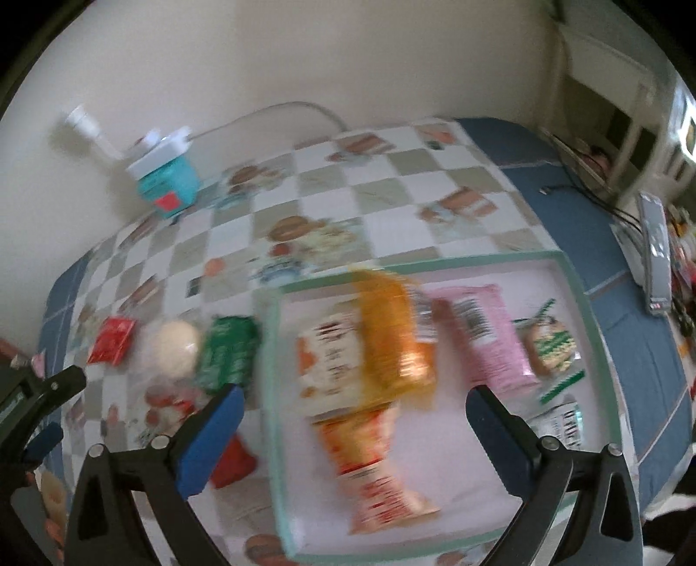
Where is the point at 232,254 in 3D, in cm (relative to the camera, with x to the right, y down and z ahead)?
(-14.5, -6.3, 29.5)

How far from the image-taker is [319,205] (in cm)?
31.1

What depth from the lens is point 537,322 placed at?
19.1cm

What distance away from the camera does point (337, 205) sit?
0.307 m

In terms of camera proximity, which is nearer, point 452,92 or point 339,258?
point 339,258

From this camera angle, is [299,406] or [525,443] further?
[299,406]

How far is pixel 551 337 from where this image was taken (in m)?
0.181

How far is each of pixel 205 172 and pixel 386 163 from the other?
0.317m

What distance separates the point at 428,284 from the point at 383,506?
0.616 ft

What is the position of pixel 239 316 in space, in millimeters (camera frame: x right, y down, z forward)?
(-103, 9, 230)

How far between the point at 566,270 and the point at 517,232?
0.077m

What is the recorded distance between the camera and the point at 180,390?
0.212 metres

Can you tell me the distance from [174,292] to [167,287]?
0.068 ft

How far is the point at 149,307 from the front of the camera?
281 millimetres

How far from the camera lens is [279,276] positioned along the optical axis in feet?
0.887

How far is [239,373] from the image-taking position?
20.6 centimetres

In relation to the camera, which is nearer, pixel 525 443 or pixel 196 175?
pixel 525 443

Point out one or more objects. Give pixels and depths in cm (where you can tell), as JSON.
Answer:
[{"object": "green pack", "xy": [229, 353], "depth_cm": 21.3}, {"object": "white-and-orange pack", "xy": [326, 362], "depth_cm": 20.2}, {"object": "orange pack", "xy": [392, 331], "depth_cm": 18.0}, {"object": "green-rimmed tray", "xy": [579, 279]}, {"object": "stand", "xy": [653, 253]}, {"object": "pink pack", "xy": [492, 335], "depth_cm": 17.6}]
